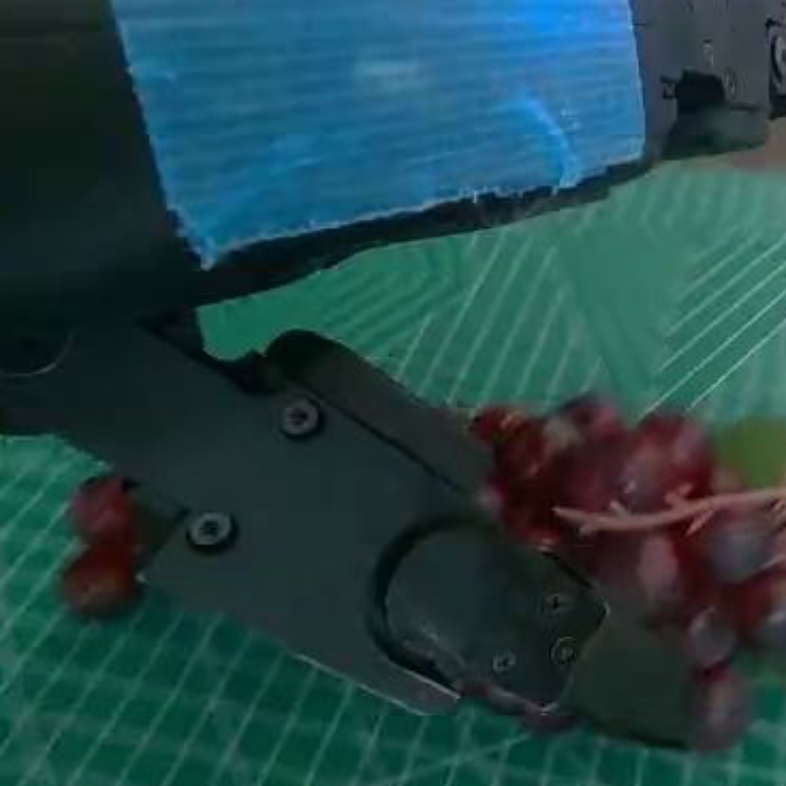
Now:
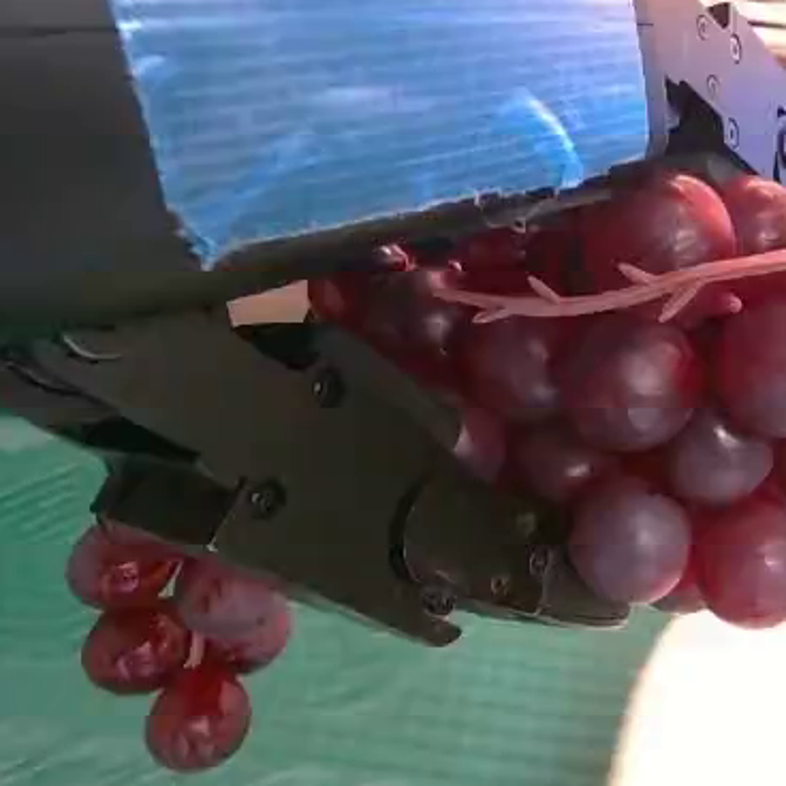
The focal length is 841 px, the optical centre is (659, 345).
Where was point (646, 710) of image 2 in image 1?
out of view
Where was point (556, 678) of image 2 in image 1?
out of view
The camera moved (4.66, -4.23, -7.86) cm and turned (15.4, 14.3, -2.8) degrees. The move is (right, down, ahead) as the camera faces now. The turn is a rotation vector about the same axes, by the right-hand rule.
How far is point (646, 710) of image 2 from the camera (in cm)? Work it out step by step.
In image 1: out of view, so can't triangulate
Estimated depth: about 24.9 cm
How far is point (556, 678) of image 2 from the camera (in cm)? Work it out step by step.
In image 1: out of view, so can't triangulate
Estimated depth: about 32.8 cm
